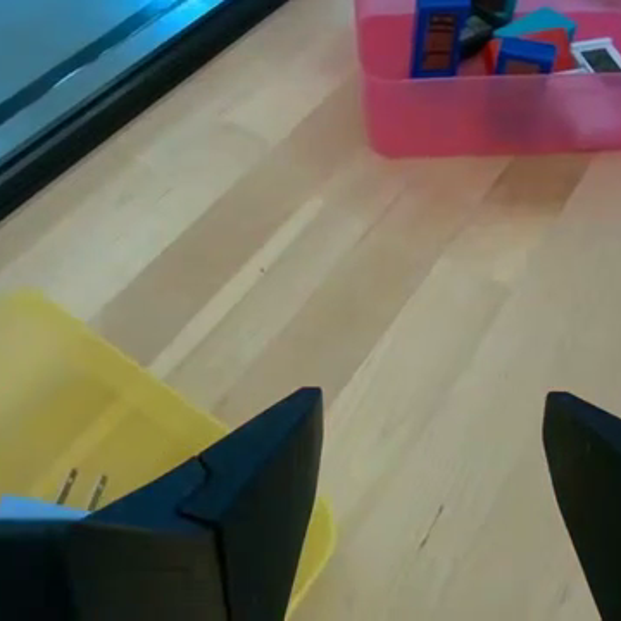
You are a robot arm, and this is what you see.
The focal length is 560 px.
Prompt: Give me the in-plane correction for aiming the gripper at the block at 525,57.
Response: right: 0.079 m, then up: 0.089 m

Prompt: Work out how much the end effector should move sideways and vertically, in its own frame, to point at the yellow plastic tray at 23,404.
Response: left: 0.191 m, then down: 0.082 m

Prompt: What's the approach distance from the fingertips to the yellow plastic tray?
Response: 0.151 m

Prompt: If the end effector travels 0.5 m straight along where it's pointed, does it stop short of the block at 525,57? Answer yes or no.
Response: no

